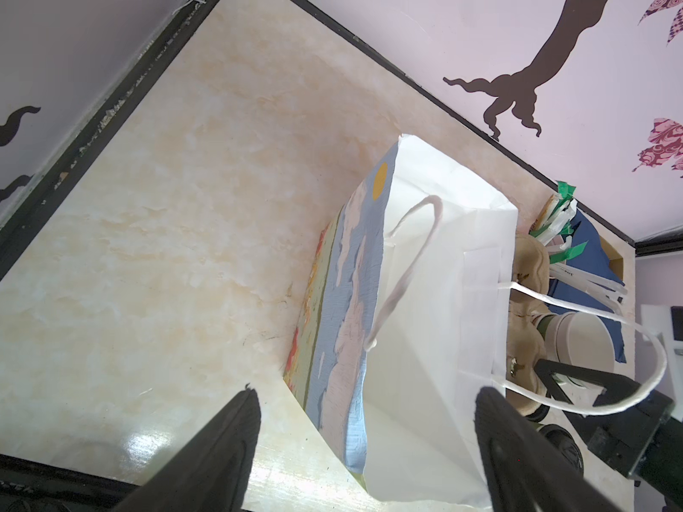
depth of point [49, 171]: 40 cm.
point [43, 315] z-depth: 35 cm.
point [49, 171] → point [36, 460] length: 32 cm.
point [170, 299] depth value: 39 cm.
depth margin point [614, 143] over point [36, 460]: 24 cm.
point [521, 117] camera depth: 59 cm.
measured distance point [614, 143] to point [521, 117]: 21 cm.
